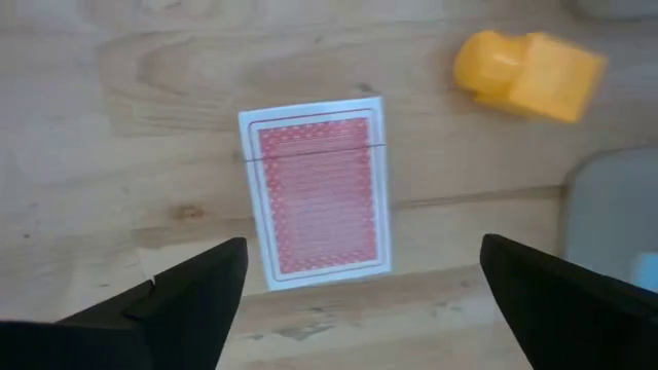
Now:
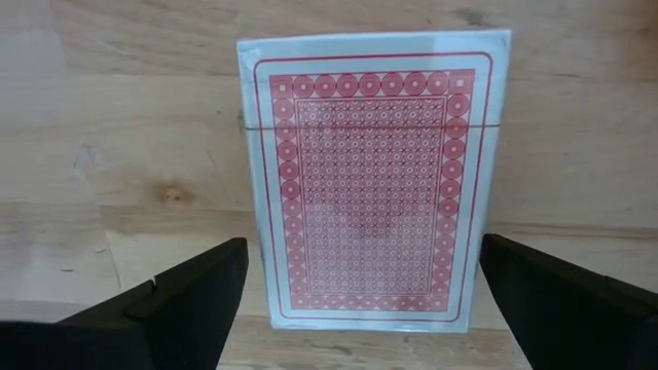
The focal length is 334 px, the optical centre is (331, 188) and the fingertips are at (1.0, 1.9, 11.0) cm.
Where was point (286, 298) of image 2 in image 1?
[277, 267]
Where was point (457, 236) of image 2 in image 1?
[375, 209]
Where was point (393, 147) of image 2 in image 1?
[331, 162]
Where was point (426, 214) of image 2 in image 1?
[355, 198]
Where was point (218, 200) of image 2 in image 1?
[222, 213]
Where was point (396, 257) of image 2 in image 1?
[342, 228]
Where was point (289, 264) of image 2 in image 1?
[278, 243]
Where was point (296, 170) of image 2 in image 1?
[277, 182]
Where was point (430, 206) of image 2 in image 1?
[356, 193]
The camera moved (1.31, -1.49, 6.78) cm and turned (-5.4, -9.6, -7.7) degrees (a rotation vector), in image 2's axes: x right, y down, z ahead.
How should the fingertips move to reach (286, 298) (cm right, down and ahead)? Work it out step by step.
Match in image 1: (277, 267)
Lens distortion: small
Corrected for the turn = (277, 267) rotated by (5.4, 9.6, 7.7) degrees = (326, 230)
Disparity in y = 230 - 298 = -68 px
Pixels from centre = 230 - 188 = 42 px
Depth = (focal length × move down - pixels from centre × move ahead) / disparity = (334 × (-1.49) - 42 × 6.78) / (-68) = (-497.66 - 284.76) / (-68) = -782.42 / (-68) = 11.5 cm
Right of the camera = (x - centre x) × depth / focal length = (286 - 331) × 11.5 / 334 = -1.5 cm
Down from the camera = (y - centre y) × depth / focal length = (298 - 188) × 11.5 / 334 = 3.8 cm
Offset = (right, down, depth) - fingertips = (-1.5, 3.8, 11.5) - (1.0, 1.9, 11.0) = (-2.5, 1.9, 0.5) cm
Would closing now pinch that exact spot? no
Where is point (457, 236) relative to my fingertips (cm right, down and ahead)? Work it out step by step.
Match in image 1: (375, 209)
Lens distortion: small
Corrected for the turn = (375, 209) rotated by (5.4, 9.6, 7.7) degrees = (432, 187)
Disparity in y = 187 - 236 = -49 px
Pixels from centre = 187 - 188 = -1 px
Depth = (focal length × move down - pixels from centre × move ahead) / disparity = (334 × (-1.49) - (-1) × 6.78) / (-49) = (-497.66 - (-6.78)) / (-49) = -490.88 / (-49) = 10.0 cm
Right of the camera = (x - centre x) × depth / focal length = (457 - 331) × 10.0 / 334 = 3.8 cm
Down from the camera = (y - centre y) × depth / focal length = (236 - 188) × 10.0 / 334 = 1.4 cm
Offset = (right, down, depth) - fingertips = (3.8, 1.4, 10.0) - (1.0, 1.9, 11.0) = (2.8, -0.5, -1.0) cm
Would closing now pinch that exact spot? maybe
